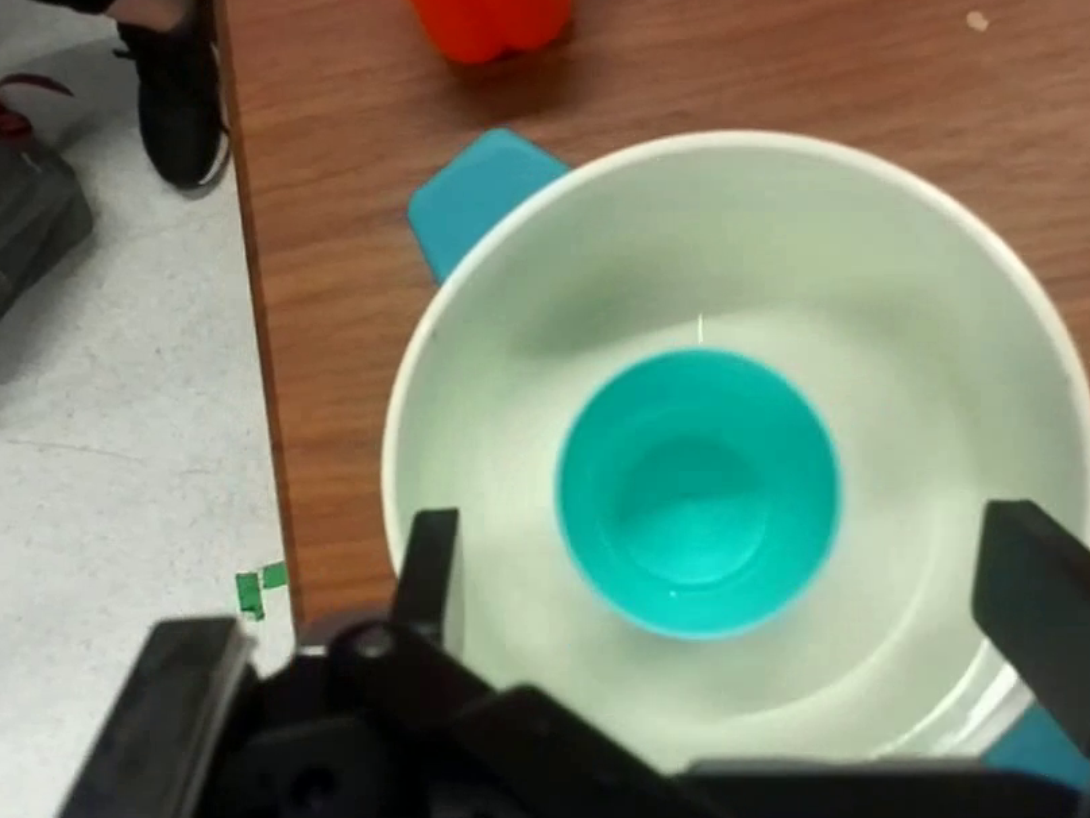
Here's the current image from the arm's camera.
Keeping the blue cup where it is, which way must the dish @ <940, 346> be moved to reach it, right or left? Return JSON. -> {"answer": "left"}
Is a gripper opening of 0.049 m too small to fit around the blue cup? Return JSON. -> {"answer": true}
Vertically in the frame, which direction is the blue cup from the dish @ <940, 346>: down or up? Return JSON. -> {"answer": "down"}
